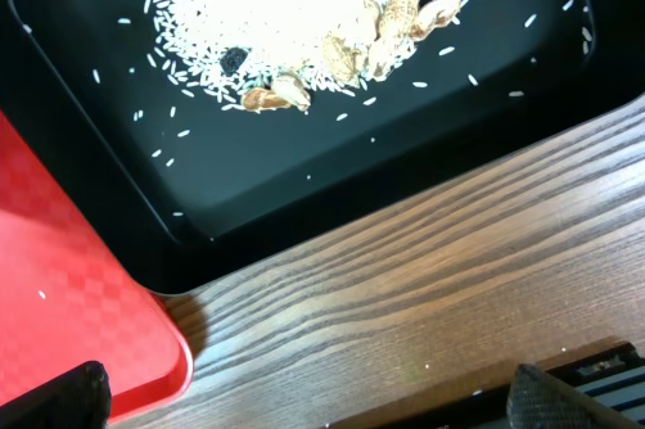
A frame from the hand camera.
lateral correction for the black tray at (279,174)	left
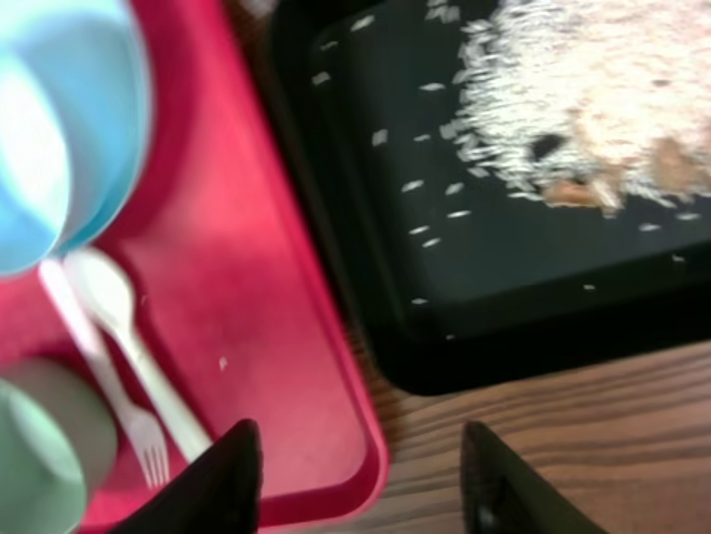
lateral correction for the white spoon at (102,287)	left
